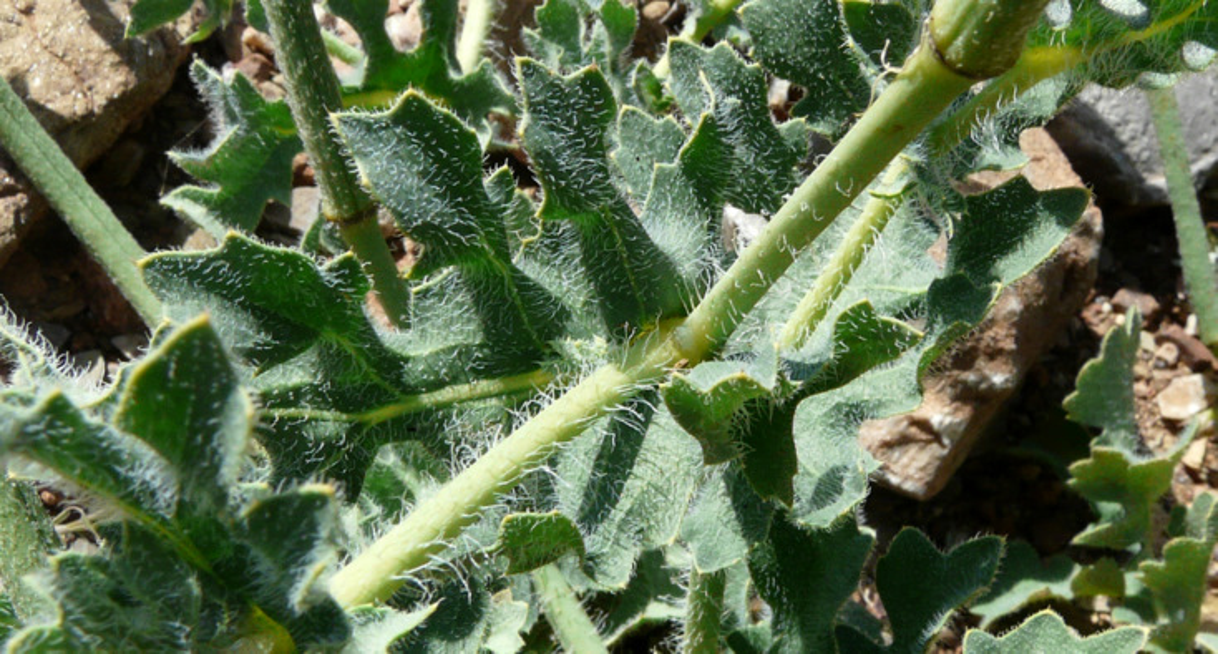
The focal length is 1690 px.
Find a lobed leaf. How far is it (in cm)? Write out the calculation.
Pixel: (236, 156)
Edges: (221, 238), (248, 80)
Apparent size = sqrt((248 - 221)^2 + (238 - 80)^2) = 160 px
True size: about 2.2 cm
Depth = focal length * true size / apparent size = 1690 * 2.2 / 160 = 23.2 cm
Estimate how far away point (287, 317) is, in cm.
16.8
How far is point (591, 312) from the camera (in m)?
0.181
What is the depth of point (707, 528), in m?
0.182
